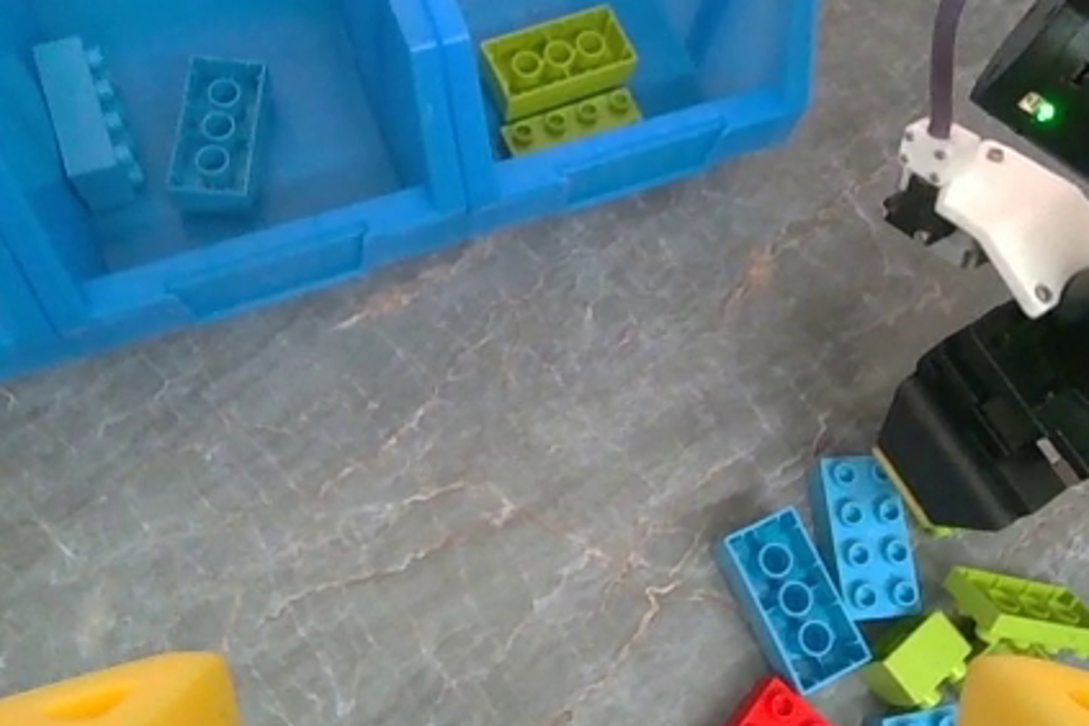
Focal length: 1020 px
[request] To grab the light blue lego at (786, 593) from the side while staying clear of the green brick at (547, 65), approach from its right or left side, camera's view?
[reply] right
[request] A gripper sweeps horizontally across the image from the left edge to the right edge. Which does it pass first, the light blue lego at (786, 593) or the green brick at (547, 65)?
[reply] the green brick
